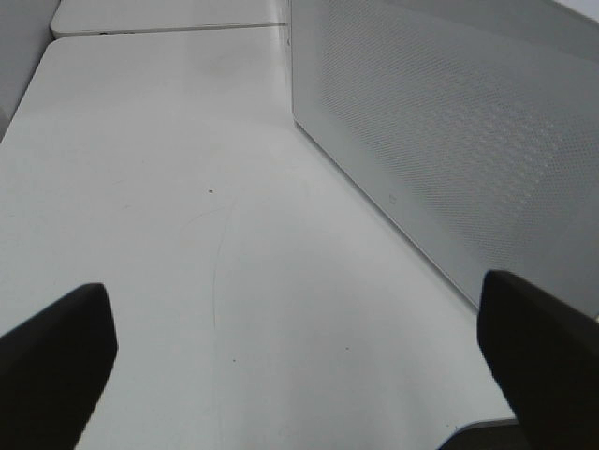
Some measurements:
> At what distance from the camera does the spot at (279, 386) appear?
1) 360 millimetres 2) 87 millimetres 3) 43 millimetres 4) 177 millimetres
1
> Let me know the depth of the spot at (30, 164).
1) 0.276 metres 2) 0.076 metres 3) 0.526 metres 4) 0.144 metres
3
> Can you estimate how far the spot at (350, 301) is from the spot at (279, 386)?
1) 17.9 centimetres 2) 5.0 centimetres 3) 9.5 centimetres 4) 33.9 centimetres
3
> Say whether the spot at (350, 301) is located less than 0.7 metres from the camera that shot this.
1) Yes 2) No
1
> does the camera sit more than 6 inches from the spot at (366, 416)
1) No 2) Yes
2
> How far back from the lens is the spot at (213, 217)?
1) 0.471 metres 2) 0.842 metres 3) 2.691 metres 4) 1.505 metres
1
